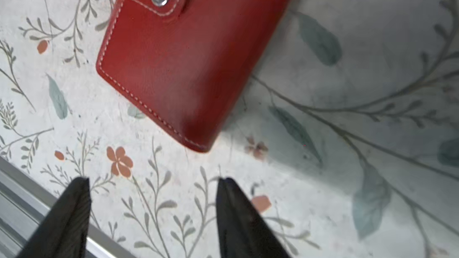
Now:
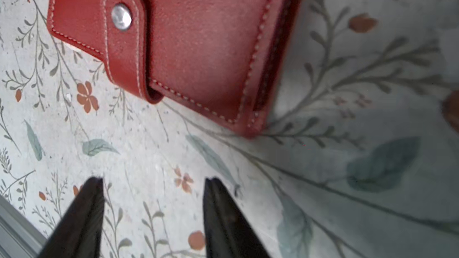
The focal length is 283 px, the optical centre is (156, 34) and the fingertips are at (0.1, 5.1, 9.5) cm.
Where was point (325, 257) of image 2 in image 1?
[398, 219]
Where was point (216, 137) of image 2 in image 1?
[305, 110]
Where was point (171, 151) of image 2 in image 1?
[247, 120]
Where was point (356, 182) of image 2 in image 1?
[446, 159]
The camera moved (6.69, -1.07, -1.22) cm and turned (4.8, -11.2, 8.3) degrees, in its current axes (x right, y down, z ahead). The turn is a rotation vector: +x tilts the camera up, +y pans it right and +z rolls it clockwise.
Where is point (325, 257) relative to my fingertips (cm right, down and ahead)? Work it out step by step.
Match in image 1: (398, 219)
Lens distortion: small
With the camera's turn undone = (398, 219) rotated by (-4.8, 11.2, -8.3) degrees = (575, 253)
Disparity in x = 575 - 325 = 250 px
Pixels from centre = 575 - 156 = 419 px
Depth = (focal length * move right - pixels from centre * move ahead) / disparity = (283 * 6.69 - 419 * (-1.22)) / 250 = (1893.27 - (-511.18)) / 250 = 2404.45 / 250 = 9.6 cm
Right of the camera ~ 5.8 cm
Down from the camera ~ 7.1 cm
Offset = (right, down, depth) - fingertips = (5.8, 7.1, 9.6) - (0.1, 5.1, 9.5) = (5.7, 2.0, 0.1) cm
If I closed now, would that point be between the fingertips? no
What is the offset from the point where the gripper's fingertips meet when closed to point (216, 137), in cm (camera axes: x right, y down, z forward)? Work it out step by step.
Match in image 1: (305, 110)
Lens distortion: small
With the camera's turn undone = (305, 110) rotated by (-4.8, 11.2, -8.3) degrees = (404, 118)
Disparity in x = 404 - 216 = 188 px
Pixels from centre = 404 - 156 = 248 px
Depth = (focal length * move right - pixels from centre * move ahead) / disparity = (283 * 6.69 - 248 * (-1.22)) / 188 = (1893.27 - (-302.56)) / 188 = 2195.83 / 188 = 11.7 cm
Right of the camera ~ 2.5 cm
Down from the camera ~ 4.0 cm
Offset = (right, down, depth) - fingertips = (2.5, 4.0, 11.7) - (0.1, 5.1, 9.5) = (2.4, -1.1, 2.2) cm
If I closed now, would that point be between the fingertips? no
